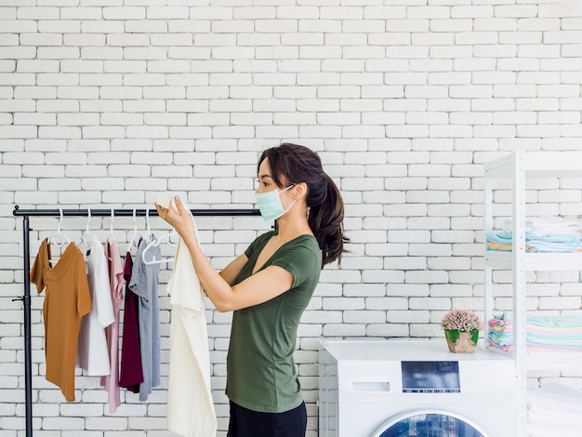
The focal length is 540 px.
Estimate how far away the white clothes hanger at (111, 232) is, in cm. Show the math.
Edges: (111, 208), (111, 242)
Real size ≈ 14.7 cm
Apparent size = 242 − 208 = 34 px
Distance = focal length × real size / apparent size = 540 × 14.7 / 34 = 233.5 cm
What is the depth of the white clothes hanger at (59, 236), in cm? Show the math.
Edges: (57, 209), (67, 246)
Real size ≈ 18.0 cm
Apparent size = √((67 − 57)² + (246 − 209)²) = 38 px
Distance = focal length × real size / apparent size = 540 × 18.0 / 38 = 255.8 cm
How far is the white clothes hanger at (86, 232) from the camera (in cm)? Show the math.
Edges: (90, 209), (80, 248)
Real size ≈ 18.8 cm
Apparent size = √((90 − 80)² + (248 − 209)²) = 40 px
Distance = focal length × real size / apparent size = 540 × 18.8 / 40 = 253.8 cm
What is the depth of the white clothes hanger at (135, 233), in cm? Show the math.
Edges: (136, 209), (130, 252)
Real size ≈ 20.9 cm
Apparent size = √((136 − 130)² + (252 − 209)²) = 43 px
Distance = focal length × real size / apparent size = 540 × 20.9 / 43 = 262.5 cm
